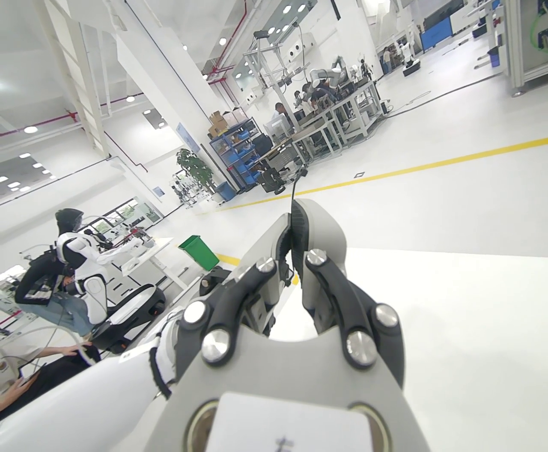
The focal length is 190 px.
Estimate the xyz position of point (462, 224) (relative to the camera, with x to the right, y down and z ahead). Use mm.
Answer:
(1097, 81, 1216)

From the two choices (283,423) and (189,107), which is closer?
(283,423)

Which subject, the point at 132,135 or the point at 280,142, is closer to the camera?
the point at 280,142

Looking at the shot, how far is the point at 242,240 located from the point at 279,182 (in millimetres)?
1622

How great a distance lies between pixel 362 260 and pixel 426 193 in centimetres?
149.5

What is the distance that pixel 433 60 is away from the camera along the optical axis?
5169mm

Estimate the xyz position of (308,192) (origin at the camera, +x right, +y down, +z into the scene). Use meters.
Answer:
(0.278, -0.288, 2.972)

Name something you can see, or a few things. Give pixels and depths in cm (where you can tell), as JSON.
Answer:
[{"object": "thin black zip tie", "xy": [293, 194]}, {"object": "white table", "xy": [450, 300], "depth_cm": 31.9}, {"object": "floor", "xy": [428, 128], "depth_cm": 257.4}]

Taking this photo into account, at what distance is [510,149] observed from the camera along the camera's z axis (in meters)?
1.495

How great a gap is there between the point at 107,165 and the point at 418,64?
9.856 meters

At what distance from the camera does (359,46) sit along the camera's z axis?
5003 mm

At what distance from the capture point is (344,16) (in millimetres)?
4819

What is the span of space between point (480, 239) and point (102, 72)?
816.1 centimetres

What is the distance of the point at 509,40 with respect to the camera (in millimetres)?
1909

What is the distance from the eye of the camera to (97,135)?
617.5 centimetres

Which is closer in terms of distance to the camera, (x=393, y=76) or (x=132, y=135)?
(x=393, y=76)

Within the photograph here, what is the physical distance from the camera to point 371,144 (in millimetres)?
3233

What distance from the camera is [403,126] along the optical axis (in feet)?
10.110
